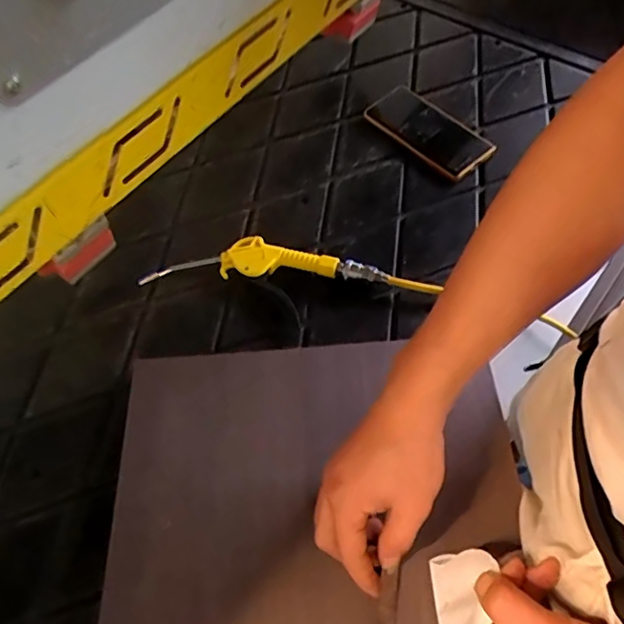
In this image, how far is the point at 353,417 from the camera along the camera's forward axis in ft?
1.647

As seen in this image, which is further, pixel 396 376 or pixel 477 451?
pixel 477 451

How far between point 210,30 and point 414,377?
0.273m

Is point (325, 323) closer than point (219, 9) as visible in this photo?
No

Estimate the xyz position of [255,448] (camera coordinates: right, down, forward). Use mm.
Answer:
(-51, 123, 491)

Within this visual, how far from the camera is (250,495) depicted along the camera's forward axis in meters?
0.468

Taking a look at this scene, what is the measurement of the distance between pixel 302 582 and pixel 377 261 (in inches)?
13.12

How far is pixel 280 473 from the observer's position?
480 mm

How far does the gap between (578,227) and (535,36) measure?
601mm

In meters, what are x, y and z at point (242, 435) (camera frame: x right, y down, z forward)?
(-0.064, 0.113, 0.497)

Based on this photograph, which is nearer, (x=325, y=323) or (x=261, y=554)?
(x=261, y=554)

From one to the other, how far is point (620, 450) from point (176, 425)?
1.170 ft

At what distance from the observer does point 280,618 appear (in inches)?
16.16

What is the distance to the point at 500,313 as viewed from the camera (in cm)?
37.0

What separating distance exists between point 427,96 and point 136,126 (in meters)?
0.500

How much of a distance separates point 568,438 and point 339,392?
203mm

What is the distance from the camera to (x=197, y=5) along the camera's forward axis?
33.9 centimetres

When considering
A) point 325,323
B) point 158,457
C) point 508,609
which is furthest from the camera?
point 325,323

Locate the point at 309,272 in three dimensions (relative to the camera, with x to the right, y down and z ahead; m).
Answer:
(-0.002, -0.043, 0.598)

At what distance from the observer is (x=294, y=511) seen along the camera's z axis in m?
0.456

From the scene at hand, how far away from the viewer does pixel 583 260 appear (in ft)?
1.180

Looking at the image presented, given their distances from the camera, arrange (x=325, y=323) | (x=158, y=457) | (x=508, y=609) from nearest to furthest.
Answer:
(x=508, y=609)
(x=158, y=457)
(x=325, y=323)

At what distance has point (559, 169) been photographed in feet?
1.134
